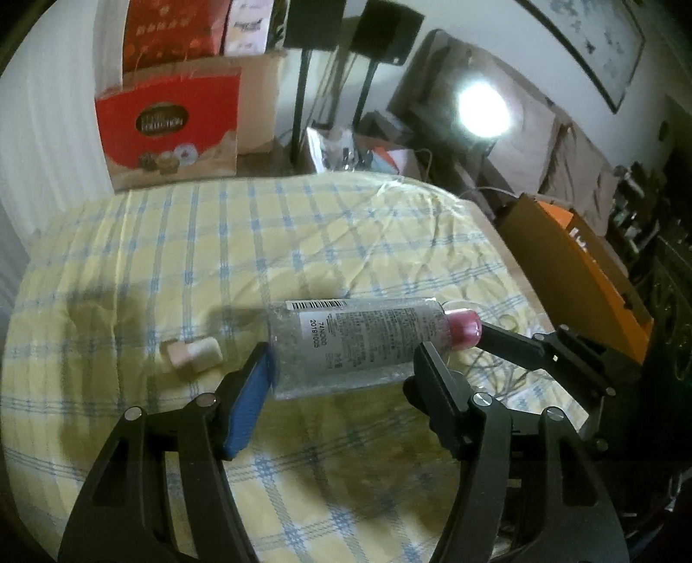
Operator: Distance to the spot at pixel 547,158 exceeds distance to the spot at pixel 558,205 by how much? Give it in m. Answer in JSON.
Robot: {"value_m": 0.552}
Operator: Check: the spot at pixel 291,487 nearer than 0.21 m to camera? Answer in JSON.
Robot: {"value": true}
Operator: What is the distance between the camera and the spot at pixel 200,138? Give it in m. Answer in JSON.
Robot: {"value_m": 0.437}
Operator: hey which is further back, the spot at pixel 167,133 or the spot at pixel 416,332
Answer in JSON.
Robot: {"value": "spot at pixel 167,133"}
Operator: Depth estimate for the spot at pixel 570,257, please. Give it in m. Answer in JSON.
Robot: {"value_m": 0.259}
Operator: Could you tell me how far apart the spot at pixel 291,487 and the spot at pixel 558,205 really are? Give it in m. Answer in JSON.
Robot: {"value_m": 0.572}
